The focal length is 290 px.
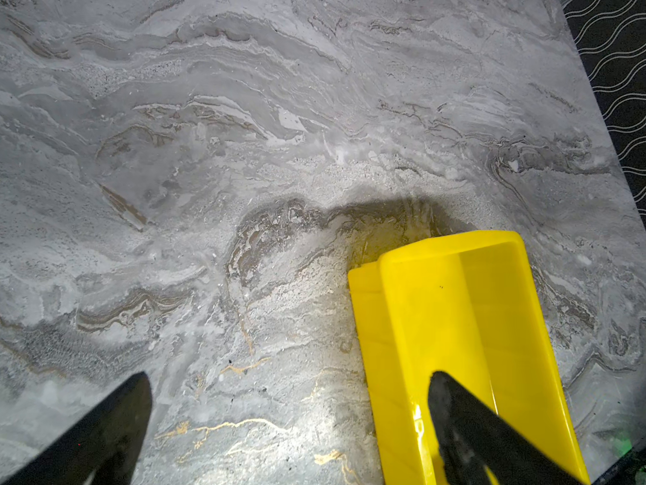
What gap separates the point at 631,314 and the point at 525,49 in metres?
0.444

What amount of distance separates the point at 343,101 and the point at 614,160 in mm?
566

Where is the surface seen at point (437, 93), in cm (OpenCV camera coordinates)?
(16.1, -19.8, 41.9)

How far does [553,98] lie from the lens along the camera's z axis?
1.770 feet

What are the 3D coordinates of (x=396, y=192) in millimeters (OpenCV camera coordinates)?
(87, -58, 358)

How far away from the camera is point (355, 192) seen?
1.093 ft

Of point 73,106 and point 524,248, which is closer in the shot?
point 73,106

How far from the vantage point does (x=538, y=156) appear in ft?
1.611

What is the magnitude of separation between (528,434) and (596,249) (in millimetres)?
334

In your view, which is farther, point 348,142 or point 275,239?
point 348,142

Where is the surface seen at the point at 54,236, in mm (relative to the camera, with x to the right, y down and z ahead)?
(-214, -4, 207)

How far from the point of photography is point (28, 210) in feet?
0.663

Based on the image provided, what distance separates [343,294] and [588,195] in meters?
0.495

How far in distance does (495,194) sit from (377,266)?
0.285m

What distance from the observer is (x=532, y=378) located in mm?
322

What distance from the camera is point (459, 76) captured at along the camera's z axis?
44.5cm

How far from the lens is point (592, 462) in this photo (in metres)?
0.418

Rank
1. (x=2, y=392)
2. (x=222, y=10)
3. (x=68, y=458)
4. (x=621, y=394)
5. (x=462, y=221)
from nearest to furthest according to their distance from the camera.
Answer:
(x=68, y=458) → (x=2, y=392) → (x=222, y=10) → (x=462, y=221) → (x=621, y=394)

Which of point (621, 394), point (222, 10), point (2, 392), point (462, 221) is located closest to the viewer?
point (2, 392)

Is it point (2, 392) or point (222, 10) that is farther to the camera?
point (222, 10)

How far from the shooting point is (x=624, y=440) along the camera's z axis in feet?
1.481

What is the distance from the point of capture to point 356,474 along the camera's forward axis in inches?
11.12

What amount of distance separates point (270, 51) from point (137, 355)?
31.7cm
